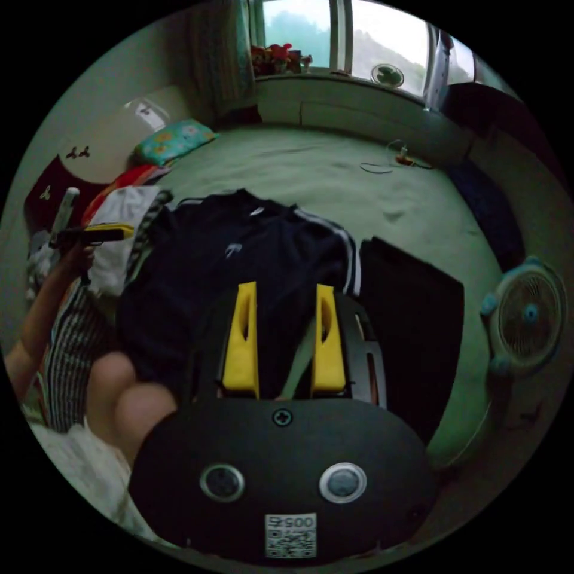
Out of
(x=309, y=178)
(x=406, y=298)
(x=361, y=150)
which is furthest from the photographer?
(x=361, y=150)

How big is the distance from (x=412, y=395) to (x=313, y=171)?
78.8cm

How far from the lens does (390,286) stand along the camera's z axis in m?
0.309

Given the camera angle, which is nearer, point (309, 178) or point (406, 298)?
point (406, 298)

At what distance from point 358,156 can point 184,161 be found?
106.2 centimetres

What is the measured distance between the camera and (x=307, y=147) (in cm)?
74.9

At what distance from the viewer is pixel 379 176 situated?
59.0cm

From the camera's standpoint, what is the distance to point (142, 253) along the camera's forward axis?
1.424 ft

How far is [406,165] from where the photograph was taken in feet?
2.248

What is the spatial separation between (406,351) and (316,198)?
494mm

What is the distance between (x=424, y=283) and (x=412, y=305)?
74 millimetres

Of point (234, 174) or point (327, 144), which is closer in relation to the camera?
point (234, 174)

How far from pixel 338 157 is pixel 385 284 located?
2.503 feet

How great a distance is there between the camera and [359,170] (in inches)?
23.91

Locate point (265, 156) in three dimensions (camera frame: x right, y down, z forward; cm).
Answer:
(-11.7, -67.2, 67.6)

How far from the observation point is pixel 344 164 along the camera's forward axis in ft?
2.087

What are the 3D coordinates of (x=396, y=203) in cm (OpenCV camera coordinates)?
(39.7, -32.1, 49.2)

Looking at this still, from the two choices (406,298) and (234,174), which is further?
(234,174)

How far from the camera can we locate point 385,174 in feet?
1.982

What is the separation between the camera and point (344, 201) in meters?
0.483

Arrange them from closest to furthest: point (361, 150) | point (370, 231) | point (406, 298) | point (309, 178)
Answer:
point (406, 298), point (370, 231), point (309, 178), point (361, 150)

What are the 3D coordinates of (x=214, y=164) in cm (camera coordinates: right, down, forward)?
(-38.0, -65.5, 67.2)

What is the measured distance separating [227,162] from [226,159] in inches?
2.06
